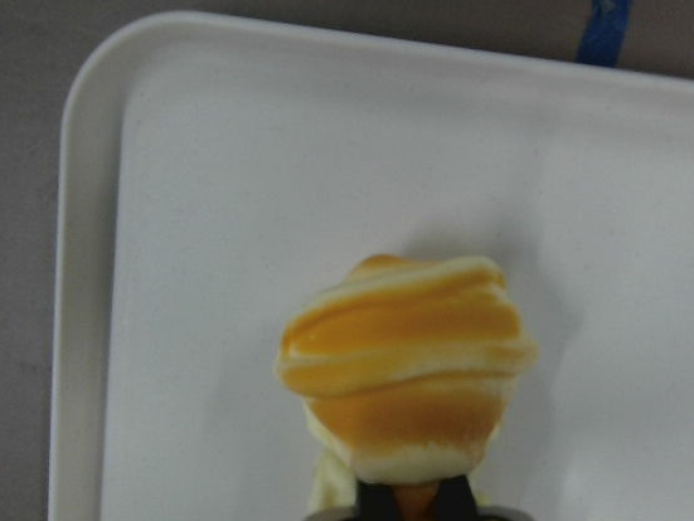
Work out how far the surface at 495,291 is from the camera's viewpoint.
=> 13.3 centimeters
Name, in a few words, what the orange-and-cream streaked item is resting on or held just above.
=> A white tray
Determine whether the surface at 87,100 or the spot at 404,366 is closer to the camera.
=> the spot at 404,366
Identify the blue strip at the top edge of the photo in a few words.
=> A piece of blue tape
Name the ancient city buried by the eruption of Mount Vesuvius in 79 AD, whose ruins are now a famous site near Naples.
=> Pompeii
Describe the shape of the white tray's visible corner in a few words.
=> Rounded
